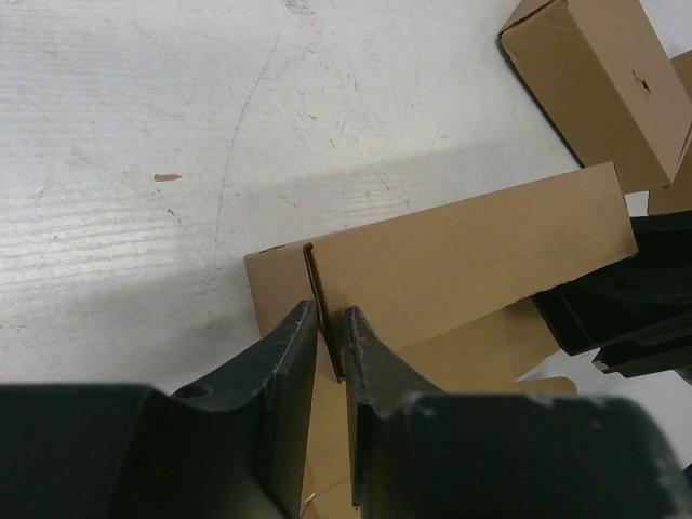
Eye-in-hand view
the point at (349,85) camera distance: 25.9 centimetres
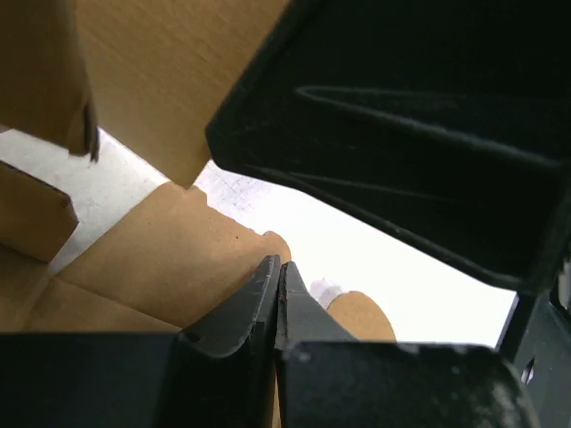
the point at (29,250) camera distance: 11.2 centimetres
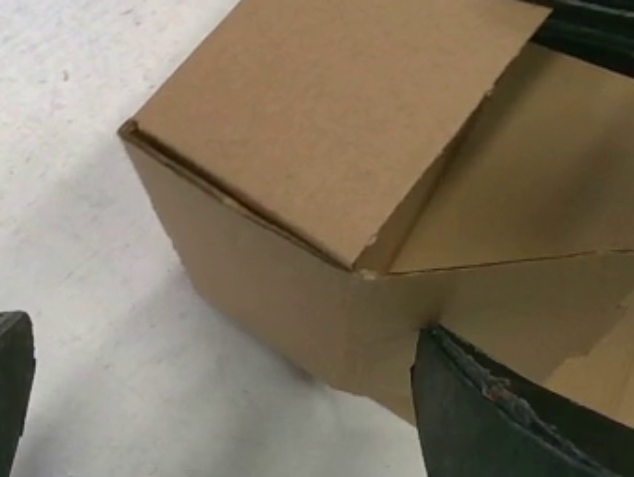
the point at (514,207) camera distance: 25.2 centimetres
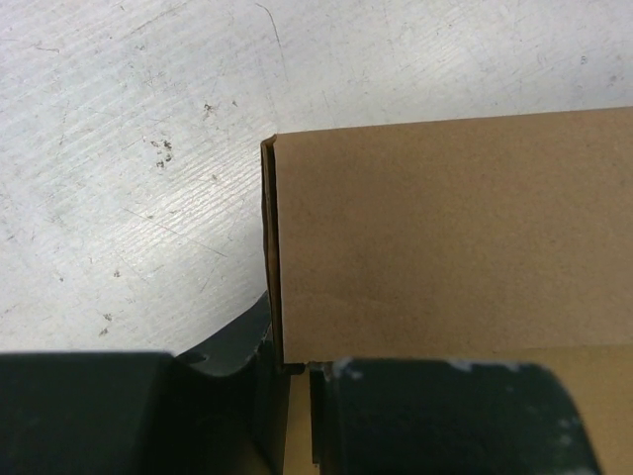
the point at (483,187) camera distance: 8.1 centimetres
